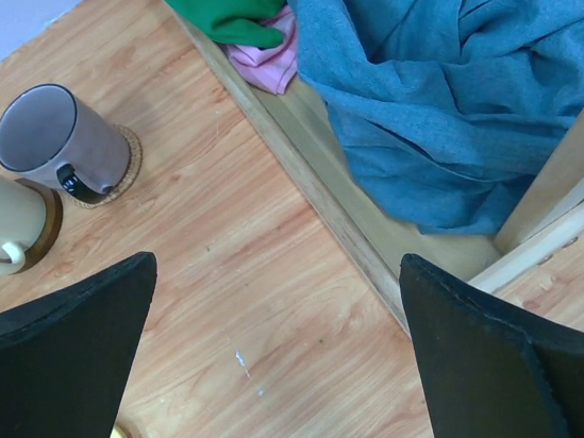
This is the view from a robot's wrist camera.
left or right the coaster near column 134, row 145 = Left
L/R of the grey-purple cup near column 52, row 139 w.r.t. gripper = Left
the grey-purple cup near column 52, row 139 distance along gripper axis = 22 centimetres
